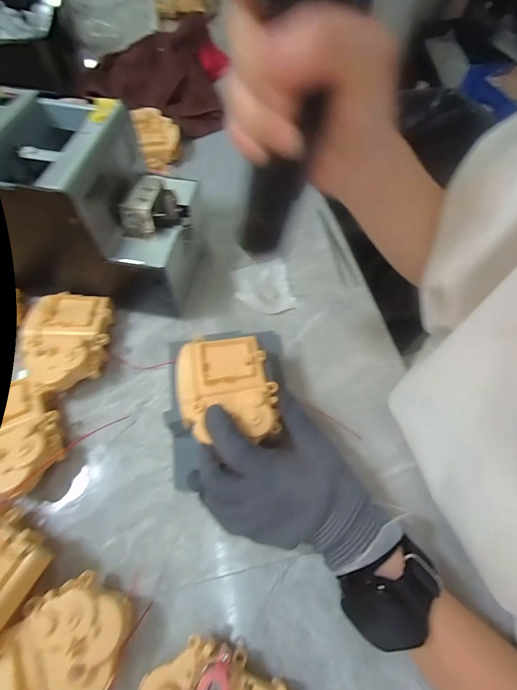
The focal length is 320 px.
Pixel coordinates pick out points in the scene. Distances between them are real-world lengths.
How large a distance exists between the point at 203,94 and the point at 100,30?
1.147 feet

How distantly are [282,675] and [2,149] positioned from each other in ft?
1.497

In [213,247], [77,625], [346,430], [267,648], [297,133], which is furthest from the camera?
[213,247]

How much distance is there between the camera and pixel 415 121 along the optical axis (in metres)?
0.818

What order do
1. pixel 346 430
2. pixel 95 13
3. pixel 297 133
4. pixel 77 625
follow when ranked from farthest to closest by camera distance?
pixel 95 13, pixel 346 430, pixel 77 625, pixel 297 133

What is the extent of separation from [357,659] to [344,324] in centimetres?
27.4

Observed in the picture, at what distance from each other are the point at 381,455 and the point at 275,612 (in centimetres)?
14.7

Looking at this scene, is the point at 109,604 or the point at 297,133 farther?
the point at 109,604

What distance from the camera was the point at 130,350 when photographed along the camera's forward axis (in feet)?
1.087

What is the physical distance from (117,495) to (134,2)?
1087mm

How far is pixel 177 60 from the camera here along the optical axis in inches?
20.99

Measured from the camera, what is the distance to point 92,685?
193mm

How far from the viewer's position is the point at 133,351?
0.331 meters

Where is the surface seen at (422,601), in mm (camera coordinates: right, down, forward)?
(96, 150, 190)

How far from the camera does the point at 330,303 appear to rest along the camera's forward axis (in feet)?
1.211

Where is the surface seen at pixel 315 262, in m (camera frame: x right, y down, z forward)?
(0.070, -0.101, 0.396)

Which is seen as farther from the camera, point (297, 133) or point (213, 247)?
point (213, 247)

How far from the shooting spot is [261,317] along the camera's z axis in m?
0.356

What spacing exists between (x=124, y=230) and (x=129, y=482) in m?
0.222

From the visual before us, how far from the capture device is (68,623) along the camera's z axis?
19.7cm

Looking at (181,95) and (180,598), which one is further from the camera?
(181,95)

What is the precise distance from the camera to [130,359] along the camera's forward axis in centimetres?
32.6

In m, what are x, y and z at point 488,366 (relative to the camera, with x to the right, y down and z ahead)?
(0.153, 0.014, 0.215)
